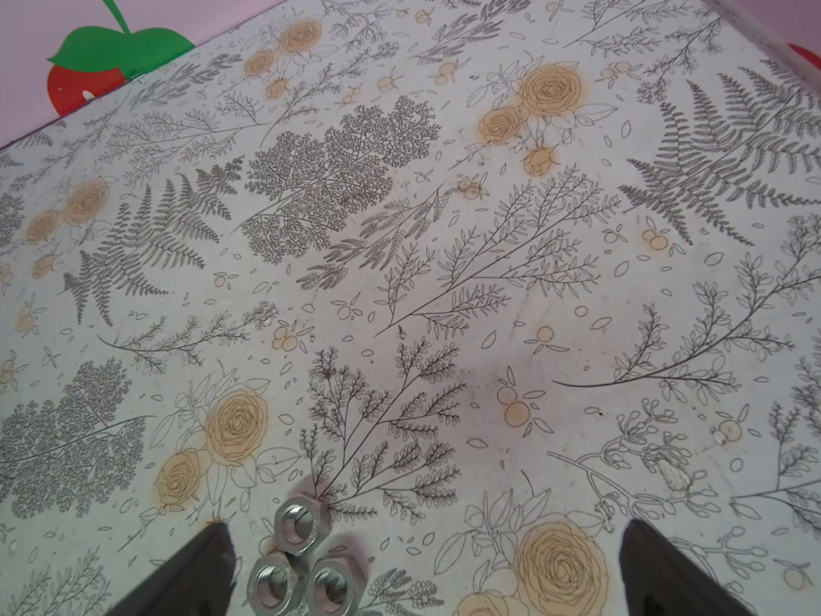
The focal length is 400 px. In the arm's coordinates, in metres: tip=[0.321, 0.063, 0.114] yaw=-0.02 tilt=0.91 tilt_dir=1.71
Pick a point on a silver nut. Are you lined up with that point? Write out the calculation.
Silver nut: pixel (337, 581)
Spot straight below the gripper: (473, 532)
Error right in the image ~ -0.066 m
Error up in the image ~ -0.020 m
Image right, in the arm's axes = (cos(yaw), sin(yaw)) = (cos(-0.02), sin(-0.02)) = (1.000, -0.020)
Image up, in the arm's axes = (-sin(yaw), cos(yaw)) = (0.020, 1.000)
Move = error right * image right + error up * image up = -0.066 * (1.000, -0.020) + (-0.020) * (0.020, 1.000) = (-0.066, -0.019) m
Target = tip + move = (0.321, 0.063) + (-0.066, -0.019) = (0.255, 0.044) m
Distance to move = sqrt((-0.066)**2 + (-0.019)**2) = 0.069 m
Lined up (within 0.02 m)? 0.069 >= 0.02, so no
